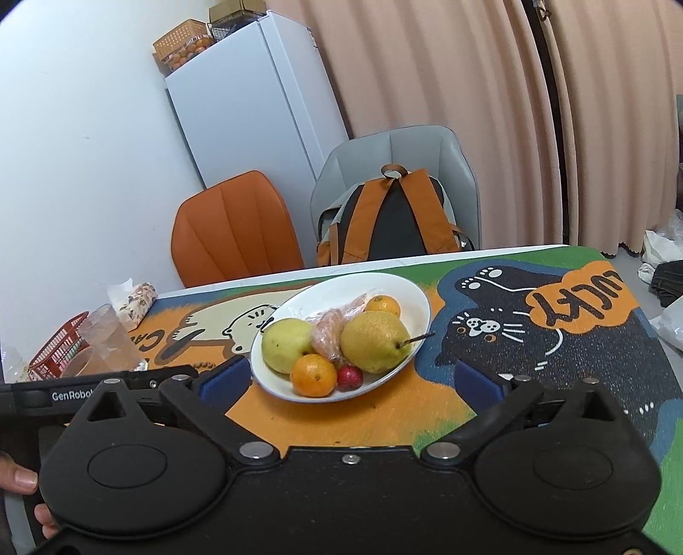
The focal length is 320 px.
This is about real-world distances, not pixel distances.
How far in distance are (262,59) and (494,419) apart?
1184mm

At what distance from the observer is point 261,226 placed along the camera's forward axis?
109.7cm

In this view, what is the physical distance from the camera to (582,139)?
1.06 m

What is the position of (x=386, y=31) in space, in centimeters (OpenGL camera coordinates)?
(15.6, 111.1, -108.7)

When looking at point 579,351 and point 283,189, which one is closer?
point 579,351

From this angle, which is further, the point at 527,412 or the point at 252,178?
the point at 252,178

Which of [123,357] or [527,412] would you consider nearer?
[527,412]

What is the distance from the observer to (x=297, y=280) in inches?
21.78

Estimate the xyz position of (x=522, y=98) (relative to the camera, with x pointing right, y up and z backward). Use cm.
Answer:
(74.5, 79.6, -107.3)

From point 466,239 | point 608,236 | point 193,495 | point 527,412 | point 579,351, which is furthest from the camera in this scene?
point 608,236

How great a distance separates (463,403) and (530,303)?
0.16 meters

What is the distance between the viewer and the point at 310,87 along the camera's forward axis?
3.407 feet

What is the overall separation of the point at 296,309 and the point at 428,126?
2.083 ft

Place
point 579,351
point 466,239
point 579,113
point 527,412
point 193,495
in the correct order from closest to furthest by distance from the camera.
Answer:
point 193,495 → point 527,412 → point 579,351 → point 466,239 → point 579,113

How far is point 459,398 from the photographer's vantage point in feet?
0.86

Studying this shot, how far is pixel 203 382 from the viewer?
9.4 centimetres

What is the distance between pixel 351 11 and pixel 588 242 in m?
1.65

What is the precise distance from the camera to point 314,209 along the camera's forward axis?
2.935 feet

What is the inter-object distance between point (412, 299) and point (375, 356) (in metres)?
0.11

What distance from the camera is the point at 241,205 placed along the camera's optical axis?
109.1cm

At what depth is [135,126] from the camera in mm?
874

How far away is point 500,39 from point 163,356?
160.4 cm

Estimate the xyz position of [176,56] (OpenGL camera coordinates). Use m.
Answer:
(-0.707, 0.907, -0.892)
